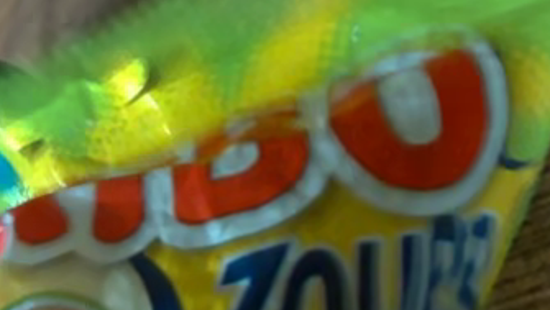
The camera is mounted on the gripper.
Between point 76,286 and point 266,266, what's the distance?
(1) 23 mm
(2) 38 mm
(1) 23 mm
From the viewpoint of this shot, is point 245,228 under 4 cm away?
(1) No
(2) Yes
(1) No
